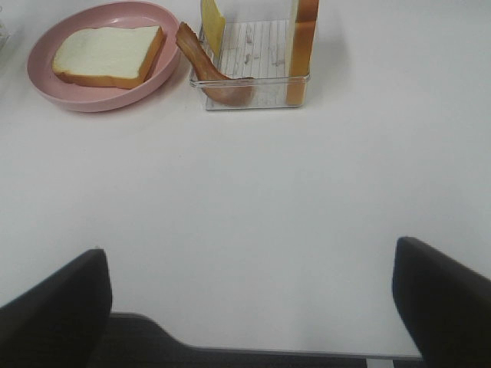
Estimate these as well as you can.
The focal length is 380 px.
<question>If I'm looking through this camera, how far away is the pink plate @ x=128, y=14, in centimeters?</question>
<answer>56.2 centimeters</answer>
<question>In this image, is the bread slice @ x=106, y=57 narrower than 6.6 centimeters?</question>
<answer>nope</answer>
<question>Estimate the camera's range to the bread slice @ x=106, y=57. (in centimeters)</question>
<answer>49.0 centimeters</answer>
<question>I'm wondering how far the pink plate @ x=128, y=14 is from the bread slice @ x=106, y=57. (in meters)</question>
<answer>0.110 meters</answer>
